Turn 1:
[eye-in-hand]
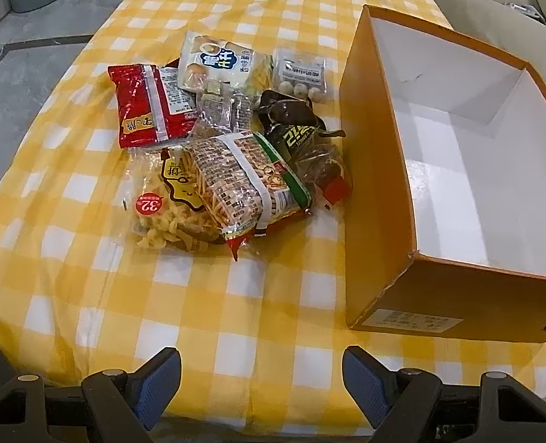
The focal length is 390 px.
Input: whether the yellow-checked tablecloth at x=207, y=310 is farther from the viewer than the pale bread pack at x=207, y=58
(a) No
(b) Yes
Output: a
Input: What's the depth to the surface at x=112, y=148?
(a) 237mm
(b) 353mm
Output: b
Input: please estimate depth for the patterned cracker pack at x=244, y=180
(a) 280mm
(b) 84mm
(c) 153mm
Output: a
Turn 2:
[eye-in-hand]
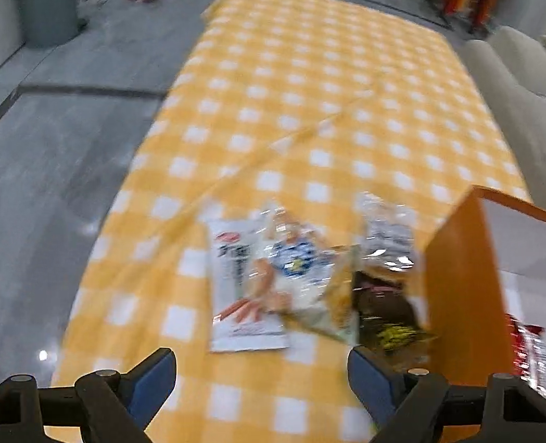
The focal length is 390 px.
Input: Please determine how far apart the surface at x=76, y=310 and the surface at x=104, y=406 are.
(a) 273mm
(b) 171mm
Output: a
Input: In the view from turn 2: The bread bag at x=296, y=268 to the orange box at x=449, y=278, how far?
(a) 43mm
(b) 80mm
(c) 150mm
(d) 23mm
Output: c
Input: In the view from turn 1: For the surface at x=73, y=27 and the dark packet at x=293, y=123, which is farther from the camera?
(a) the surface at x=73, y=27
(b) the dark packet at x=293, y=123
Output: a
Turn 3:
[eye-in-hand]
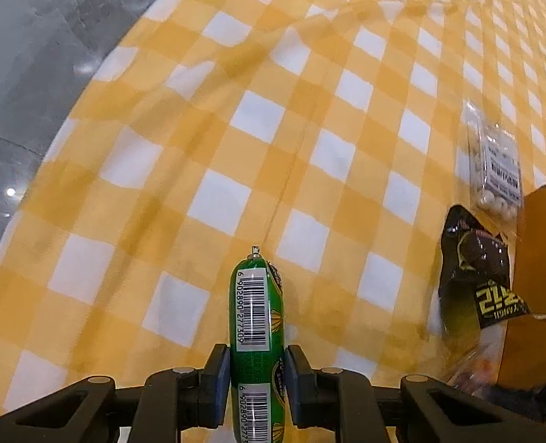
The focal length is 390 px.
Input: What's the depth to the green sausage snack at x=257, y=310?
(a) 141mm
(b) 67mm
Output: a
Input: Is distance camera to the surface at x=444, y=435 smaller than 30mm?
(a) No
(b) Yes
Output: a
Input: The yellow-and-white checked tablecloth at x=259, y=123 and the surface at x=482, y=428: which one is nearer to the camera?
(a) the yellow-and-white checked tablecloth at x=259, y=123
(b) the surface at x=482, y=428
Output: b
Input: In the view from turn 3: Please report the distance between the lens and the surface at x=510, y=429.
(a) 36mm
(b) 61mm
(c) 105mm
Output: b
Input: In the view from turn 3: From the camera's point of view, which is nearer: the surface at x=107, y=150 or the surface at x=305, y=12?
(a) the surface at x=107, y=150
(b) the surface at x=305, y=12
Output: a
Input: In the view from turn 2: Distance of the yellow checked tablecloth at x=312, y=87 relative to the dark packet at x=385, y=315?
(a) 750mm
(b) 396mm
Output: b
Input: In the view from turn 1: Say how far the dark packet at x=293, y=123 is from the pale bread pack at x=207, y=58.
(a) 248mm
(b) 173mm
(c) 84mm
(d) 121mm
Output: d
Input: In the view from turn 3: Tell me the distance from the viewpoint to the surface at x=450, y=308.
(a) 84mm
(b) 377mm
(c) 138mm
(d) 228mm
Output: d
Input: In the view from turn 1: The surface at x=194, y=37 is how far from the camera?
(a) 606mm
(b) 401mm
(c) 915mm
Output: b
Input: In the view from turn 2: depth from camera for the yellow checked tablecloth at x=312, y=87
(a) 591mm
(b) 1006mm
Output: a
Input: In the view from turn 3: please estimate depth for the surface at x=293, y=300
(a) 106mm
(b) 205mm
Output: b
